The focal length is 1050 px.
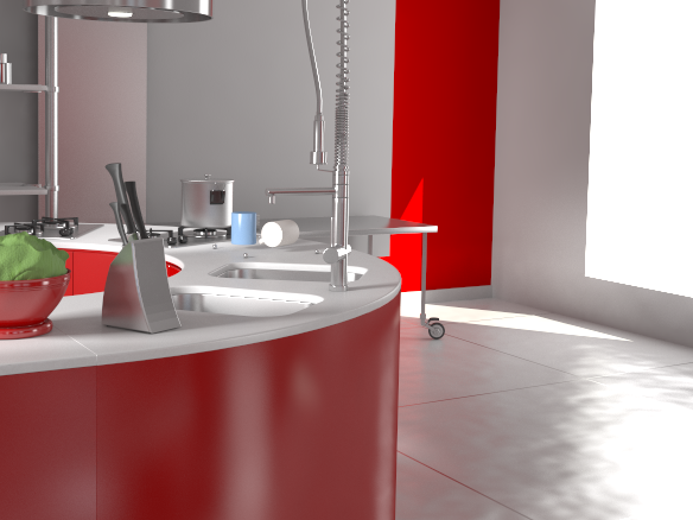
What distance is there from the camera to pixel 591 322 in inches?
273

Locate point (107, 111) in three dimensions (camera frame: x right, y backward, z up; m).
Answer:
(-1.32, -5.85, 0.83)

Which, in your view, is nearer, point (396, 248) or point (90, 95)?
point (90, 95)

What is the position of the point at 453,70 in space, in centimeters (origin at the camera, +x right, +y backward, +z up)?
(77, -744, 135)

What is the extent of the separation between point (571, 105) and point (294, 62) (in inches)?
75.2

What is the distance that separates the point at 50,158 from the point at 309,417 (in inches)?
142

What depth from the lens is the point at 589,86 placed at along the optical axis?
6.82 meters

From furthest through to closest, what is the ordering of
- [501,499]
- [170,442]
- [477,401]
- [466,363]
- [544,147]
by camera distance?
[544,147] → [466,363] → [477,401] → [501,499] → [170,442]

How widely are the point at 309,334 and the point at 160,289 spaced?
326 millimetres

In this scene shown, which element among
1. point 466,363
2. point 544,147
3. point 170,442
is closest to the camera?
point 170,442

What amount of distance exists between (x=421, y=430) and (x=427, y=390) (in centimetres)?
67

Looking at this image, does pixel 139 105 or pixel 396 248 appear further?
pixel 396 248

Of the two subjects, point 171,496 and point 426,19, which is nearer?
point 171,496

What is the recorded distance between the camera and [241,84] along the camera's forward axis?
631 cm

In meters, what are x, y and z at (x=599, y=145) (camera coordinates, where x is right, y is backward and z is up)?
(1.68, -6.89, 0.76)

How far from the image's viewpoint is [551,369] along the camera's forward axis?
5.60 m

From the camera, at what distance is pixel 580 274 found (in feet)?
23.0

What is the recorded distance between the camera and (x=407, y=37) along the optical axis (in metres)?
7.20

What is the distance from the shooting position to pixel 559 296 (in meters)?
7.20

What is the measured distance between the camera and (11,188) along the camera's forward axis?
17.3 feet

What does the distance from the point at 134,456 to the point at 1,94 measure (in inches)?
162

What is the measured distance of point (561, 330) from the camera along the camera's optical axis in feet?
21.8

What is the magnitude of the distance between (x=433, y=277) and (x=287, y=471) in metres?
5.40
